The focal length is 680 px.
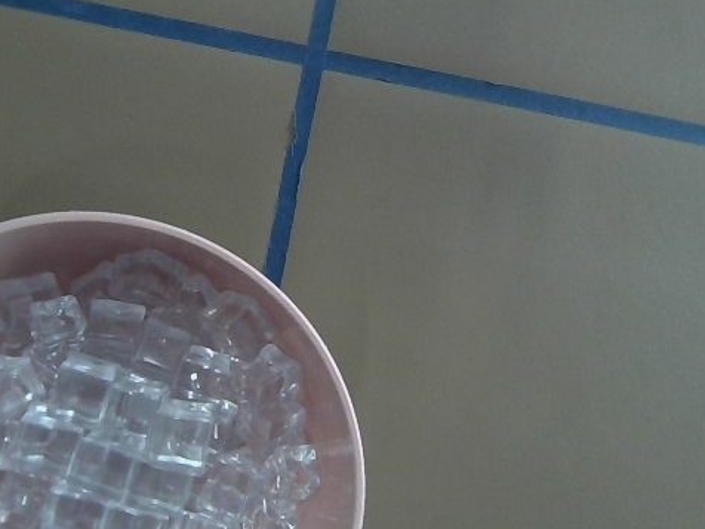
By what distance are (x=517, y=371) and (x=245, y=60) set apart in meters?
0.210

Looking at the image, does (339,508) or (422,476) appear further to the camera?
(422,476)

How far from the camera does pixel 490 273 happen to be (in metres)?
0.353

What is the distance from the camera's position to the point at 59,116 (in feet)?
1.096

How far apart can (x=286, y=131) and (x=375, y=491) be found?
18.8 centimetres

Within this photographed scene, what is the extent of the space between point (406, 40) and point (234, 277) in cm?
16.1

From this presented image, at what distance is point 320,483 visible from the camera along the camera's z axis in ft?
0.975

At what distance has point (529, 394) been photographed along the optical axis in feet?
1.169

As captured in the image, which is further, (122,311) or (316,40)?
(316,40)

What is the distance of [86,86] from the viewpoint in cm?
33.5

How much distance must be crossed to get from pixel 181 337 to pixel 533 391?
0.597 ft

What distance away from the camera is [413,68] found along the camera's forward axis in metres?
0.348

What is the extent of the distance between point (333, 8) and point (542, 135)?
12.4 cm

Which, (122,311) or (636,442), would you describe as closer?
(122,311)

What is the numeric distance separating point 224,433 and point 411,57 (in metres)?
0.205

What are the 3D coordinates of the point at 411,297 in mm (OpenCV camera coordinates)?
(30, 17, 350)

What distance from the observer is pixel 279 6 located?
0.342 m

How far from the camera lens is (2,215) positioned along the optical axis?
332 mm

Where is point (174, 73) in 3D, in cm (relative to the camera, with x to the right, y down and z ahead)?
(-8.9, -9.5, 33.9)

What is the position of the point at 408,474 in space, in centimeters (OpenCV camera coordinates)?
(2.8, 10.8, 35.1)

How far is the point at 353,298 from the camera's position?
34.8cm
